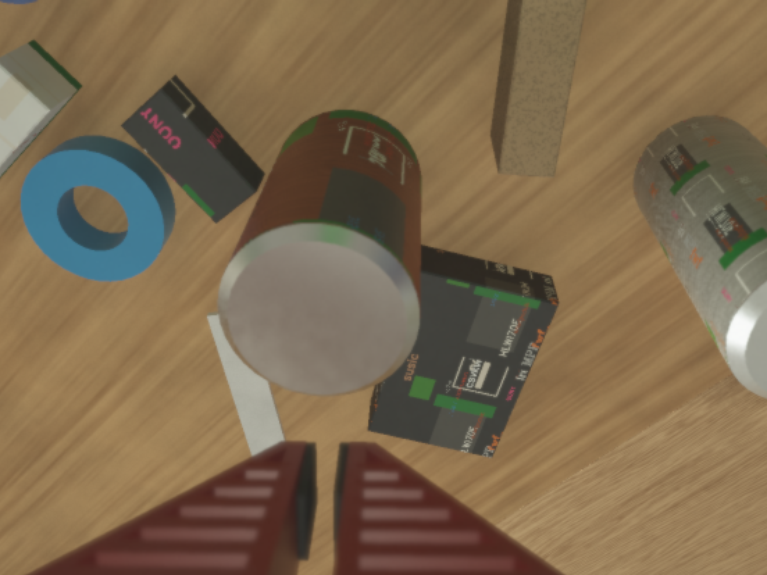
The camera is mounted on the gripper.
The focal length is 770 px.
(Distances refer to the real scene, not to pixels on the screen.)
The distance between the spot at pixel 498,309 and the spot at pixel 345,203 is 5.0 inches.
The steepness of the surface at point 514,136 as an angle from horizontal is 0°.
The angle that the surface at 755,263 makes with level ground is 90°.
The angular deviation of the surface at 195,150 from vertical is 90°.
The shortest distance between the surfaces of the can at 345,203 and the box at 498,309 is 0.5 inches.
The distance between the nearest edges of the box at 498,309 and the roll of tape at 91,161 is 4.5 inches.
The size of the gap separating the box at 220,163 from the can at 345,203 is 0.2 inches.
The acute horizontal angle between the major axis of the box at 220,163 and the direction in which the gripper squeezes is 51°.
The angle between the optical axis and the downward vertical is 30°.
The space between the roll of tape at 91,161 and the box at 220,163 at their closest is 0.5 inches.
